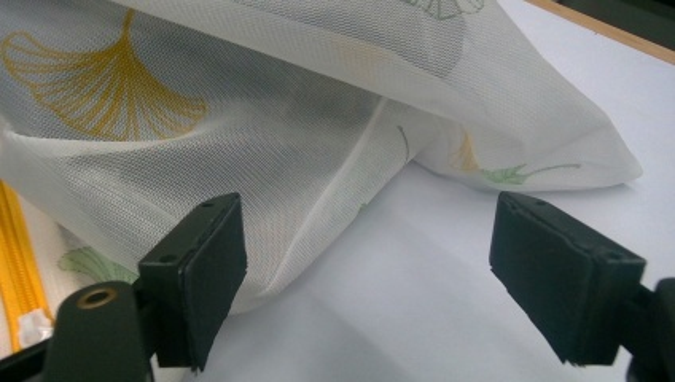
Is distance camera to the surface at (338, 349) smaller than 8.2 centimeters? No.
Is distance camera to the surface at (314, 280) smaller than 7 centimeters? No.
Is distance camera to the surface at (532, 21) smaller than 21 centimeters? No.
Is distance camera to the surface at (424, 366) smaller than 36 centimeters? Yes.
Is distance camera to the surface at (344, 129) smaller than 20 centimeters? Yes.
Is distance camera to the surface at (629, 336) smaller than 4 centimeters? No.
